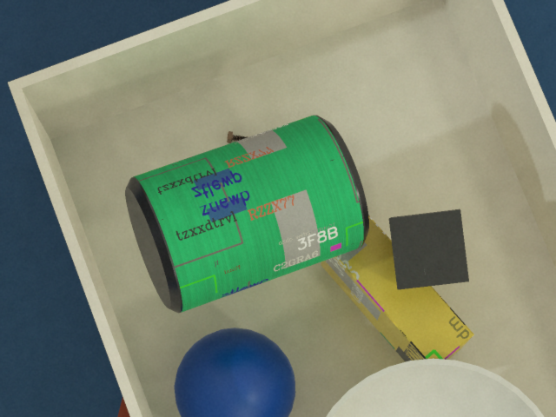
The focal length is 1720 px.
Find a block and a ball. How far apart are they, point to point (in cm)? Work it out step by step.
Block: at (428, 249), depth ≈ 88.8 cm
Ball: at (234, 377), depth ≈ 91.8 cm
Offset across the image ≈ 12.2 cm
Depth offset = 91.8 − 88.8 = 3.0 cm
Total distance = √(offset across the image² + depth offset²) = √(12.2² + 3.0²) = 12.6 cm
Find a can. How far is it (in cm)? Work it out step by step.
Location: (248, 212)
Edge pixels: (139, 250), (357, 173)
Size in pixels = √((357 − 139)² + (250 − 173)²) = 231 px
Real size ≈ 12.4 cm
Distance from the camera = focal length × real size ÷ size in pixels = 1720 × 12.4 ÷ 231 = 92.3 cm
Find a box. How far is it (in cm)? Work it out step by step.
Location: (394, 309)
Edge pixels: (353, 250), (448, 358)
Size in pixels = √((448 − 353)² + (358 − 250)²) = 144 px
Real size ≈ 7.7 cm
Distance from the camera = focal length × real size ÷ size in pixels = 1720 × 7.7 ÷ 144 = 92.0 cm
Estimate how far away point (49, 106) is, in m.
0.954
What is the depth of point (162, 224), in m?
0.852
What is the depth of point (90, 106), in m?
0.984
